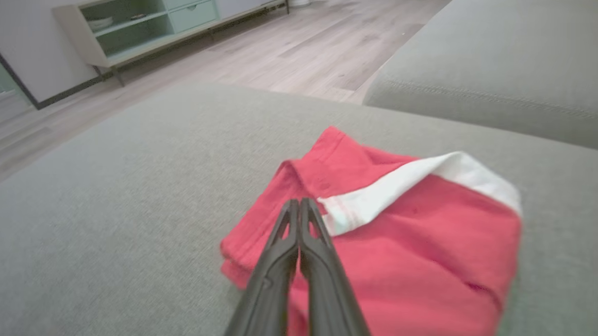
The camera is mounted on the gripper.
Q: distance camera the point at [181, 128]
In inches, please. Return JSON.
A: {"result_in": 14.5}
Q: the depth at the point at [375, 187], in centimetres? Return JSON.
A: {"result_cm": 16.0}
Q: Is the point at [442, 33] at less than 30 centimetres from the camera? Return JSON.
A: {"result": false}
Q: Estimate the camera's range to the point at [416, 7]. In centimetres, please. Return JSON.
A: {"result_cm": 248.7}
